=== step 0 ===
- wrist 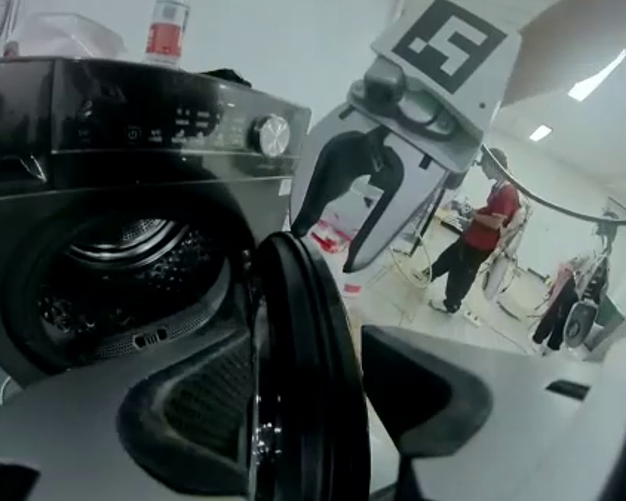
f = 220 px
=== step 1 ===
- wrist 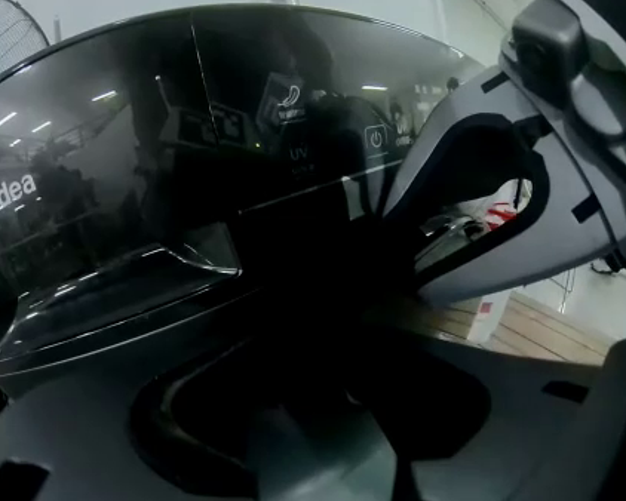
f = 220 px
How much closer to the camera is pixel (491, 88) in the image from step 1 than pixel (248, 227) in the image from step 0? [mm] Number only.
352
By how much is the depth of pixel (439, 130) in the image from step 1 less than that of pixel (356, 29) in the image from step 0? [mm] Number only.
967
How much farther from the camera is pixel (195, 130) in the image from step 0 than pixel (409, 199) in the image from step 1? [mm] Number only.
108
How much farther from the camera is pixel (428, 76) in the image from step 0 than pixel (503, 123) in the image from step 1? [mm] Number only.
23
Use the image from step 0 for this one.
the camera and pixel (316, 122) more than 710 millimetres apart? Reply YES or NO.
YES
